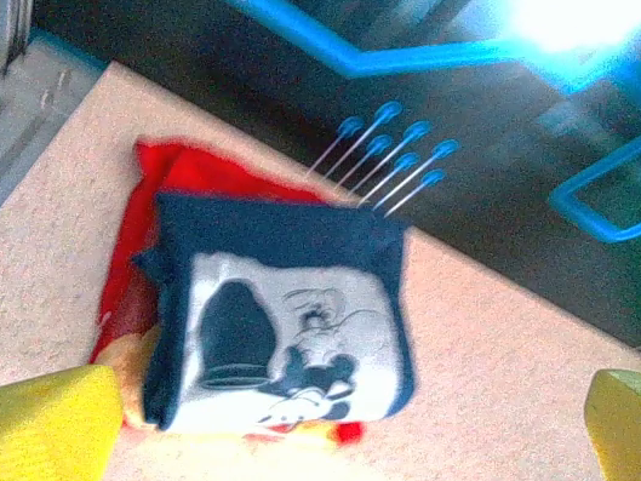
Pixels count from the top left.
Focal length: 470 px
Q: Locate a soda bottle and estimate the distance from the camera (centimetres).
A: I don't see the soda bottle anywhere in the frame.
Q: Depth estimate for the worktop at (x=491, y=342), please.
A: ~57.0 cm
